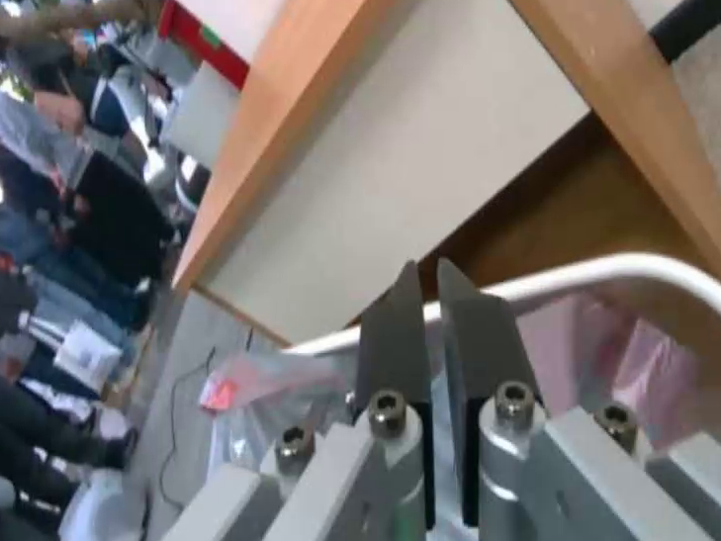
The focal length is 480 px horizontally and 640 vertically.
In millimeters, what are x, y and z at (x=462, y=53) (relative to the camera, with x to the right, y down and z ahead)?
(70, -112, 324)

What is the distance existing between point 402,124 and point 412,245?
109 mm

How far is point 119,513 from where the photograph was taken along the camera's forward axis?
1680mm

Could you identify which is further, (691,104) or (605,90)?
(691,104)

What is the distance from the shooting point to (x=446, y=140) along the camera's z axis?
0.371m

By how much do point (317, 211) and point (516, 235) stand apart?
35.5 centimetres

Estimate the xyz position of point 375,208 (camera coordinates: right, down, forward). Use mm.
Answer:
(14, -41, 421)

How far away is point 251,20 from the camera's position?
685 millimetres

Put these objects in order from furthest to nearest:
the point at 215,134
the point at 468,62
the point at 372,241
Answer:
the point at 215,134 > the point at 372,241 > the point at 468,62

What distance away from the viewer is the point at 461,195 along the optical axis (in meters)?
0.407

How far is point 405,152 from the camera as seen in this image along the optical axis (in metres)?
0.381

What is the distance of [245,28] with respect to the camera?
2.281ft

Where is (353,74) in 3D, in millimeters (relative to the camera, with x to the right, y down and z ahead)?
(-4, -104, 339)

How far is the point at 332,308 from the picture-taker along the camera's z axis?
0.517 metres

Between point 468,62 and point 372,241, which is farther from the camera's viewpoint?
point 372,241

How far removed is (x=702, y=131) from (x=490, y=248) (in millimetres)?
295

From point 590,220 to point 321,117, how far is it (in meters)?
0.376

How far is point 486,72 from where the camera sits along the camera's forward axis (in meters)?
0.331

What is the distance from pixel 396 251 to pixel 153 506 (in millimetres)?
1734

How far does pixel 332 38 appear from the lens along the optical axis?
1.048 feet

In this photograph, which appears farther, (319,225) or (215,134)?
(215,134)

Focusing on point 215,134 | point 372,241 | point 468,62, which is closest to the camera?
point 468,62

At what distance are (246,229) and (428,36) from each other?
218 mm
